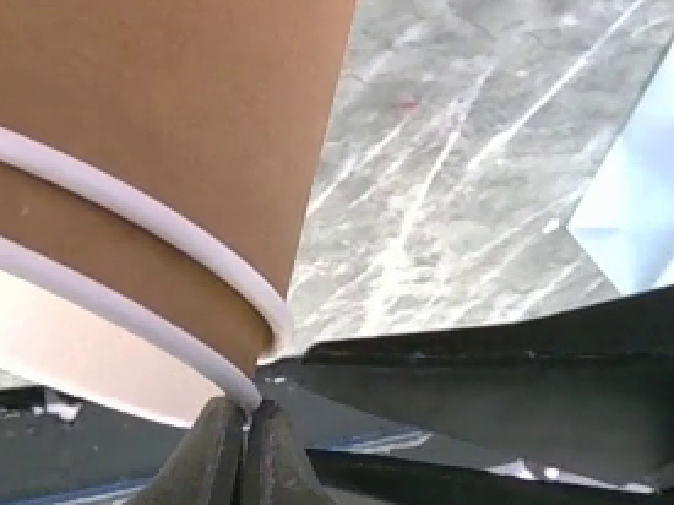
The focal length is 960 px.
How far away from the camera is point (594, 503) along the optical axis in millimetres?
138

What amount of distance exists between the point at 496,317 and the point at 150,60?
37.2 centimetres

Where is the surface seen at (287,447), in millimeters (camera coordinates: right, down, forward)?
(-6, 24, 119)

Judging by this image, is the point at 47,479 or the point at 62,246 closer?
the point at 62,246

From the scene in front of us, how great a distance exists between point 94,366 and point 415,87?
0.180 m

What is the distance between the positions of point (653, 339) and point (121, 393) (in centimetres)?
9.4

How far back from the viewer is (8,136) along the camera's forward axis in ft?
0.362

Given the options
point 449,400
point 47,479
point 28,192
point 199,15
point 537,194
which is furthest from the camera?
point 537,194

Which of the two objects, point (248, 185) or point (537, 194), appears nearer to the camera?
point (248, 185)

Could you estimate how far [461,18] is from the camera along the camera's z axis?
311 millimetres

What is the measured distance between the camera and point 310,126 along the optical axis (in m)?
0.152

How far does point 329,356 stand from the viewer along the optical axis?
0.178m

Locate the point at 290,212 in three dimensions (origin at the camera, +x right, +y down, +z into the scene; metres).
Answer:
(-0.007, -0.006, 0.145)

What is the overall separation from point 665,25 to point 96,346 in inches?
10.89

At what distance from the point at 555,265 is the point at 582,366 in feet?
1.056

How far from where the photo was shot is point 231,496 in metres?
0.101

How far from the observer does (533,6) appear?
0.325m

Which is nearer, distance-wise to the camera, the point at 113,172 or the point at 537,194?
the point at 113,172

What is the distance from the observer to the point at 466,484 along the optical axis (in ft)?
0.490

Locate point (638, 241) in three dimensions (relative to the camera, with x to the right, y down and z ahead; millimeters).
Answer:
(127, -4, 412)

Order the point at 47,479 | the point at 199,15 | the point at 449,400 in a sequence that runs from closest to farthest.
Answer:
the point at 199,15 → the point at 449,400 → the point at 47,479

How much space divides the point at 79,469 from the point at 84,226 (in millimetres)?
297

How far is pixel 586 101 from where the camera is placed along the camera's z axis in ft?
1.251
